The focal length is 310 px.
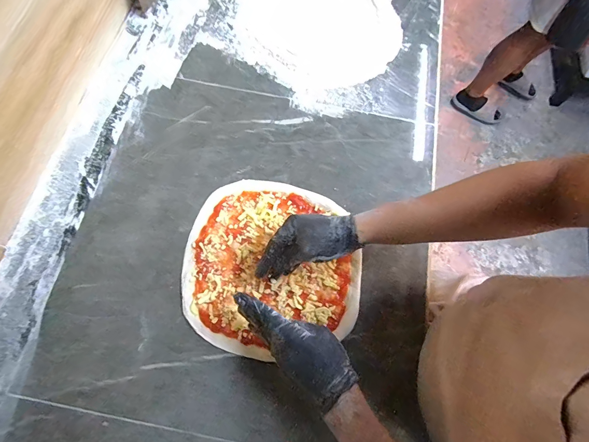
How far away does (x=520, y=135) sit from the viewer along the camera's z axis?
171.4 cm

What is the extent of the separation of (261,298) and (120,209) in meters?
0.293

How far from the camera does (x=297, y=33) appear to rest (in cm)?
68.0

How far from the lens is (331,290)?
0.510 metres

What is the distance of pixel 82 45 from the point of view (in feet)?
1.922

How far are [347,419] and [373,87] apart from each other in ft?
1.948

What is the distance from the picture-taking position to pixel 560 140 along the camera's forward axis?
1700 mm

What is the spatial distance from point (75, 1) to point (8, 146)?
0.955 feet

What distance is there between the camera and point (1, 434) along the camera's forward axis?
439 millimetres

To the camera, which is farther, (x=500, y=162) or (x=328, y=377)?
(x=500, y=162)

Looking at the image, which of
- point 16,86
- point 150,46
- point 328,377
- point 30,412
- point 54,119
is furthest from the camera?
point 150,46

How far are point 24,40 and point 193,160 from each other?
31.2 cm

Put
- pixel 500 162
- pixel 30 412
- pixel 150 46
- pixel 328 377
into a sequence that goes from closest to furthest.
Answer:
pixel 328 377
pixel 30 412
pixel 150 46
pixel 500 162

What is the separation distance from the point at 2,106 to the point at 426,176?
0.717 meters

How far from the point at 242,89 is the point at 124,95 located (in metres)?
0.235

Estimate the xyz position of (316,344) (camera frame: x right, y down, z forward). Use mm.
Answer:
(27, 153, 389)

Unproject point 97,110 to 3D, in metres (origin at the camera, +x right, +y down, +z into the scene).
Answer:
(-0.384, -0.215, 0.608)

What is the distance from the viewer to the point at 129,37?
2.196 ft

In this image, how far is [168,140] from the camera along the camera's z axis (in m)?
0.595

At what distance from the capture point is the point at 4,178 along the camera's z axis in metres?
0.499

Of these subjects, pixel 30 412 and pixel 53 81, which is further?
pixel 53 81

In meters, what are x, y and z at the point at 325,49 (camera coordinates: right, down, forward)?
(0.066, -0.368, 0.672)
